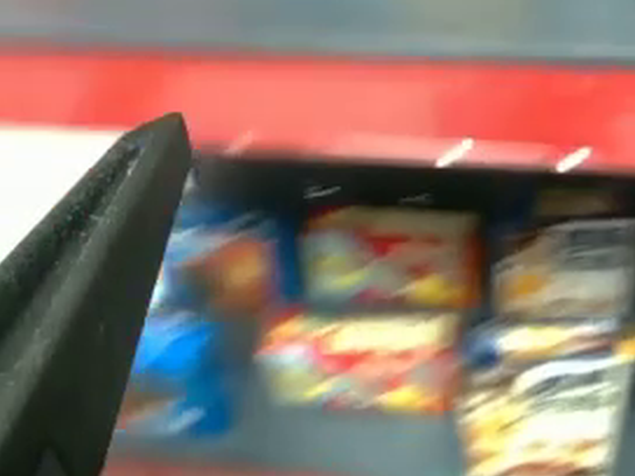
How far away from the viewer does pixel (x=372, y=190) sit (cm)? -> ~68.1 centimeters.
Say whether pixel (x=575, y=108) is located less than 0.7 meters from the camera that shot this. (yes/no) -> Yes.
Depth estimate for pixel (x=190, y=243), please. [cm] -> ~67.3 centimeters.
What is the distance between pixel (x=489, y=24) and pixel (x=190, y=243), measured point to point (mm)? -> ~400 millimeters.
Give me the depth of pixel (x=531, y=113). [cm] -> ~31.3 centimeters.
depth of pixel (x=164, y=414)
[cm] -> ~64.9 centimeters.
